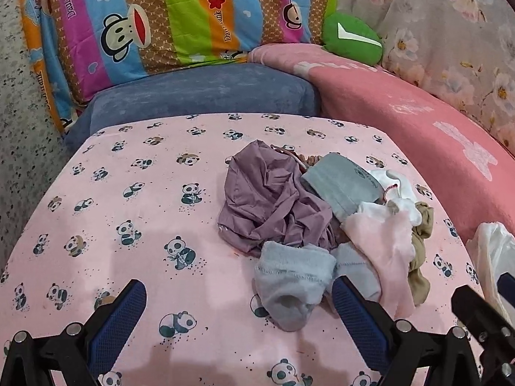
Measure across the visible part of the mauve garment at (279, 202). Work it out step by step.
Actual span: about 10.4 cm
Edge pixels: (225, 192), (332, 212)
Span in the image = sqrt((332 - 225)^2 + (212 - 192)^2) = 109 px
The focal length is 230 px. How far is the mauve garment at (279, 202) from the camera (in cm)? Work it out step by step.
Depth = focal length * actual span / span in the image = 230 * 10.4 / 109 = 21.9 cm
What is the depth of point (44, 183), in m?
0.499
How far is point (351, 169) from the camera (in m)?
0.218
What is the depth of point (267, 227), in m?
0.191
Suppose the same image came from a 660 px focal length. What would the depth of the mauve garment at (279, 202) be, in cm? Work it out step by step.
Depth = focal length * actual span / span in the image = 660 * 10.4 / 109 = 63.0 cm
